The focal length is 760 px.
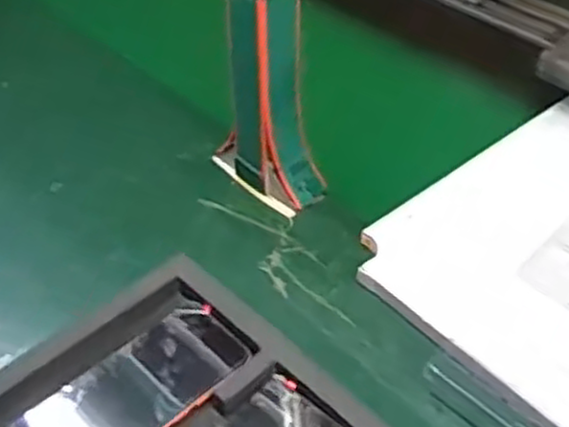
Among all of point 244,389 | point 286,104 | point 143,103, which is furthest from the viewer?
point 143,103

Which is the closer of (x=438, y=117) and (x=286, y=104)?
(x=286, y=104)

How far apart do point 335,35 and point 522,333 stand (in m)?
0.686

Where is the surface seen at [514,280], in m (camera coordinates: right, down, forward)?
(0.199, 0.058, 0.644)

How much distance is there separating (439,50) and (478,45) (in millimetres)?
60

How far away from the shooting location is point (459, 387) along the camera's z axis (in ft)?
1.810

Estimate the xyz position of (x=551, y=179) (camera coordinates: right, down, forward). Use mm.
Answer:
(259, -33, 722)

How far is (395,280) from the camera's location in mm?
639

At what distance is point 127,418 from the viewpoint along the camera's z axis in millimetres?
552

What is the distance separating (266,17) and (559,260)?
1.065ft

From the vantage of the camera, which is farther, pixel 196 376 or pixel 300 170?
pixel 300 170

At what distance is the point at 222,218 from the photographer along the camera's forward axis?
0.723 metres

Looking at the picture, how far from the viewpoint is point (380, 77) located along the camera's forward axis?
1.151 meters

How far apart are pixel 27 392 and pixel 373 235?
307 millimetres

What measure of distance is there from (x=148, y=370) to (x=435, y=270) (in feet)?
0.825

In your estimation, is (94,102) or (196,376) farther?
(94,102)

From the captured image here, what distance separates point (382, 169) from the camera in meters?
1.151

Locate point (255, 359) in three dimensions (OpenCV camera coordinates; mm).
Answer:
(-22, 110, 575)

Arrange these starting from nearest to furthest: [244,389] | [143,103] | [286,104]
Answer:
[244,389], [286,104], [143,103]

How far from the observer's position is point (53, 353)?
58.9cm

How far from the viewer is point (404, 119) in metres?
1.141

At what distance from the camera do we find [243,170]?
754 millimetres

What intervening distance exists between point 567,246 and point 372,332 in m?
0.192
